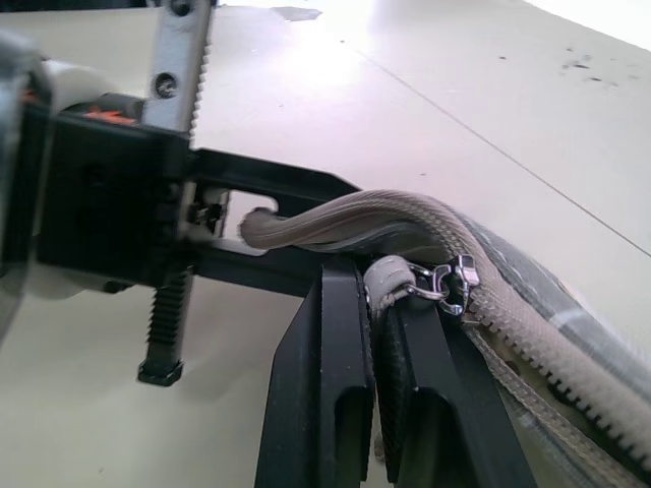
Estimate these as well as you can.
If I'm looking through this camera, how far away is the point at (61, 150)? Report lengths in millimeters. about 85 mm
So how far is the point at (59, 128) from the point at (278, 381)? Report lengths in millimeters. about 70 mm
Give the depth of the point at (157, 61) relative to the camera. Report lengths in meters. about 0.098 m
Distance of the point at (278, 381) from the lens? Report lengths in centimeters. about 6.2 cm
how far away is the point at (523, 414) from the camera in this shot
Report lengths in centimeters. about 6.6 cm
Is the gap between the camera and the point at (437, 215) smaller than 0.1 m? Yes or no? yes
